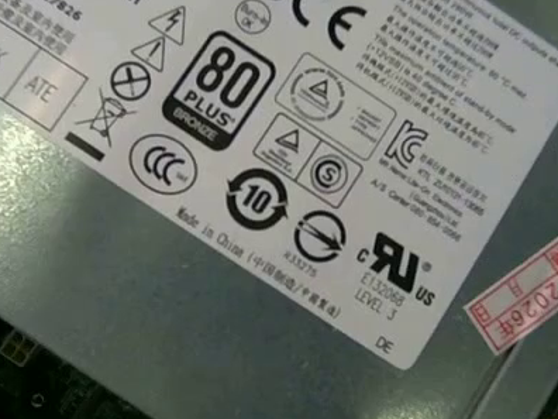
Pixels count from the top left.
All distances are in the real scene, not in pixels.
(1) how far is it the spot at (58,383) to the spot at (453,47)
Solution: Estimated: 179 mm.
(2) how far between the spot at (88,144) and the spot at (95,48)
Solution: The distance is about 11 mm.
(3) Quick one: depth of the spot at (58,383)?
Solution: About 193 mm from the camera.
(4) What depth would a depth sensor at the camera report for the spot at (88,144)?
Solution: Estimated at 61 mm.
